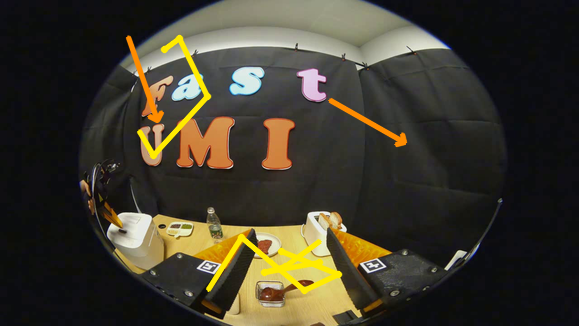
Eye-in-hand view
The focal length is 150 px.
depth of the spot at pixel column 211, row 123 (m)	0.655
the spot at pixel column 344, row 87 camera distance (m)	0.777
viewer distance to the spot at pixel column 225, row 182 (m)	0.717
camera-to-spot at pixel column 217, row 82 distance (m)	0.623
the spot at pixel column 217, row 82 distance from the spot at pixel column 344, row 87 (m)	0.788
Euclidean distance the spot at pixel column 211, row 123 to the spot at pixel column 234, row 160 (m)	0.259
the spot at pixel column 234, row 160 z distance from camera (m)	0.710
